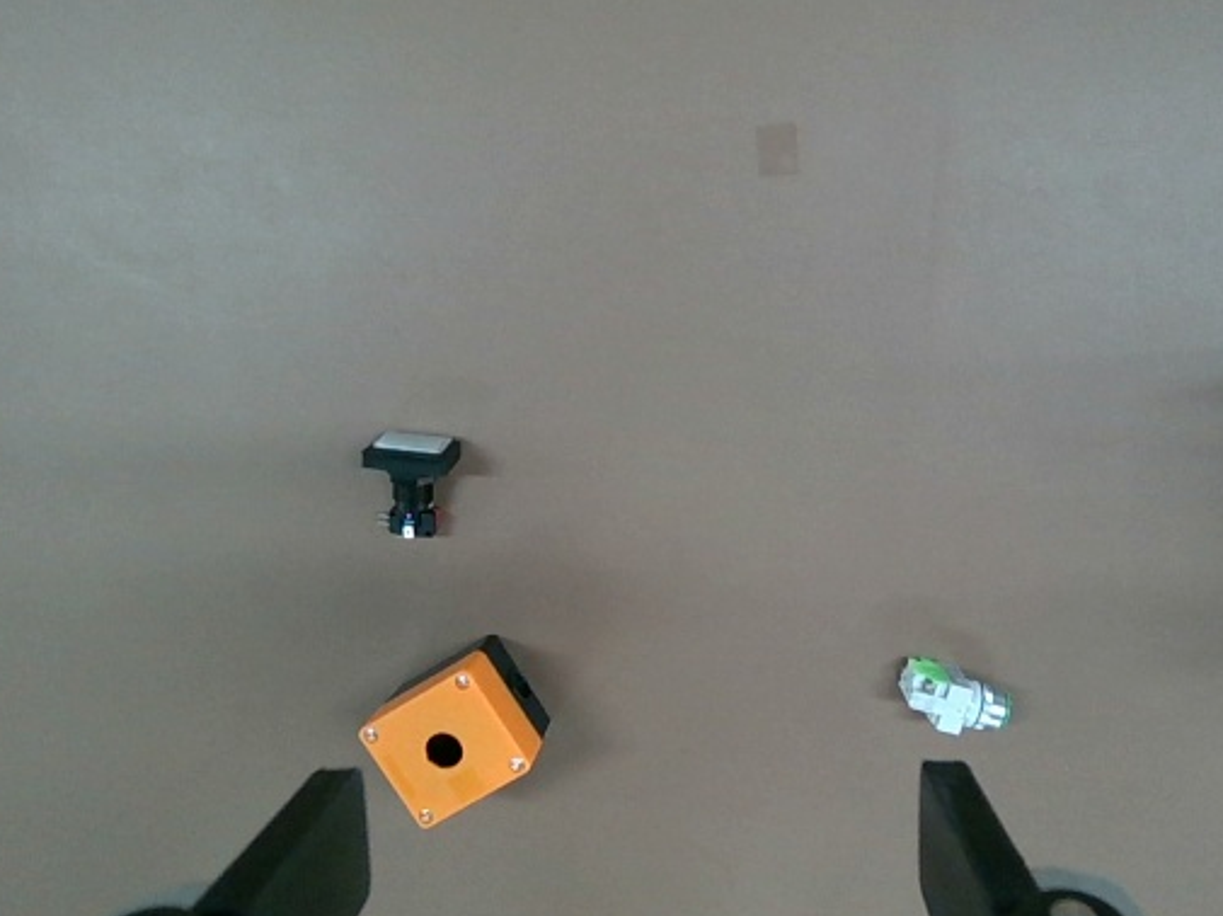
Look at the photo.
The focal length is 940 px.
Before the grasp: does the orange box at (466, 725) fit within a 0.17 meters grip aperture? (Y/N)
Y
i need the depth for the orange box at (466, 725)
Approximately 54 centimeters
